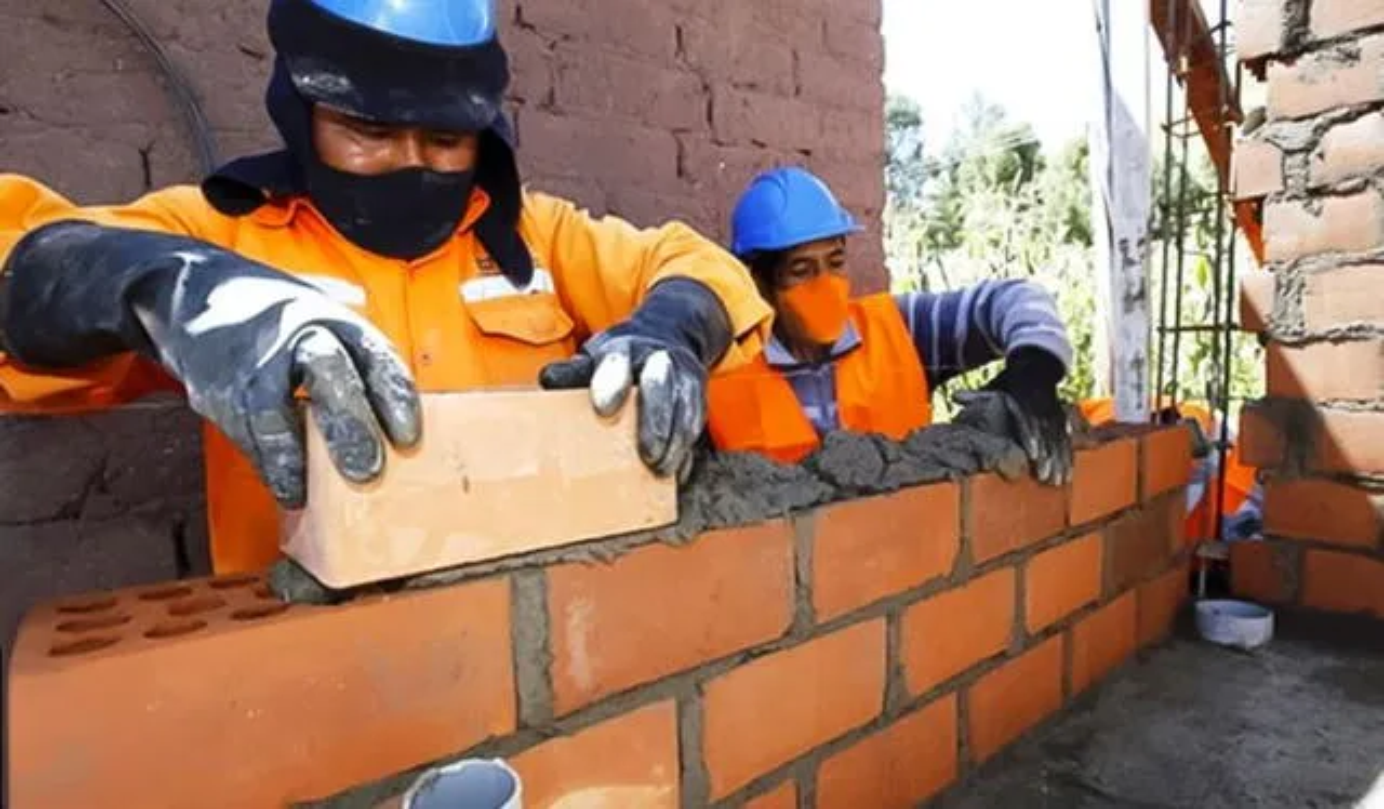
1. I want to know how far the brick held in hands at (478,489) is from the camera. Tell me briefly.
Measured from the camera, the brick held in hands at (478,489) is 748 mm away.
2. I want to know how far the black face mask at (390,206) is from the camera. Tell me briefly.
Measured from the camera, the black face mask at (390,206) is 1095 mm away.
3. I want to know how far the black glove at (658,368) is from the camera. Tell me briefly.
Measured from the camera, the black glove at (658,368) is 815 mm away.
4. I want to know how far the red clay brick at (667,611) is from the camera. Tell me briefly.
Measured from the camera, the red clay brick at (667,611) is 857 mm away.
